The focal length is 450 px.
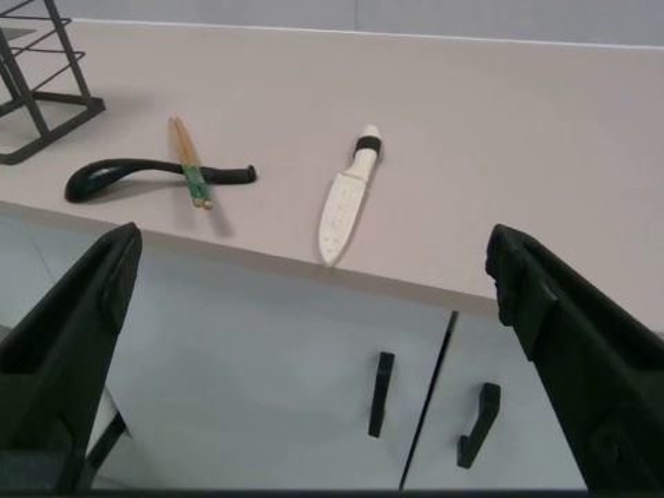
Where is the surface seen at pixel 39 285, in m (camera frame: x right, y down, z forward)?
(-0.325, 0.041, 0.461)

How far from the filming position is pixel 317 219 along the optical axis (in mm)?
358

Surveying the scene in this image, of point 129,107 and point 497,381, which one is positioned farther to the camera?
point 129,107

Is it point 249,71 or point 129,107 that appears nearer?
point 129,107

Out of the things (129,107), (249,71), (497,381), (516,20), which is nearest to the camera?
(497,381)

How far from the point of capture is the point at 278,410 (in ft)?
1.609

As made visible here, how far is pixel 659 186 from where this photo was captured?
41.8 cm

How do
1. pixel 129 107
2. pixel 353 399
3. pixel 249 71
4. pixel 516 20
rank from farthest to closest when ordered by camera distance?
pixel 516 20 > pixel 249 71 > pixel 129 107 > pixel 353 399

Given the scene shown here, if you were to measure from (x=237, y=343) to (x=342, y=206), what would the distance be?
17.4cm

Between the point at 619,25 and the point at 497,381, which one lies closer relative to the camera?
the point at 497,381

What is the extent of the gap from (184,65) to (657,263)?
0.620 m

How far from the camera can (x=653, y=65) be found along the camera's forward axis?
675 mm

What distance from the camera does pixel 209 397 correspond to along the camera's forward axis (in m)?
0.514

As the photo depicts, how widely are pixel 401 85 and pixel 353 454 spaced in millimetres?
460

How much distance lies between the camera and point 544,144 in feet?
1.545

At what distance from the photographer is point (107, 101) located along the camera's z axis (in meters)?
0.542

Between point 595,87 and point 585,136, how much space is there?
0.514 feet

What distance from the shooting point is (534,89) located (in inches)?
23.28

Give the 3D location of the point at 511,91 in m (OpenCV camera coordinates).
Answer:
(0.220, -0.196, 0.581)

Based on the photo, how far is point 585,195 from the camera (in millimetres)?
399

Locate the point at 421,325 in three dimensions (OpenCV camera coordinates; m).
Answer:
(0.066, 0.059, 0.351)

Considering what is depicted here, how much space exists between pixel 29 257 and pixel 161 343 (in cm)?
16.3

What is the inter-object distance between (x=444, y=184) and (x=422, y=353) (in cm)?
14.7
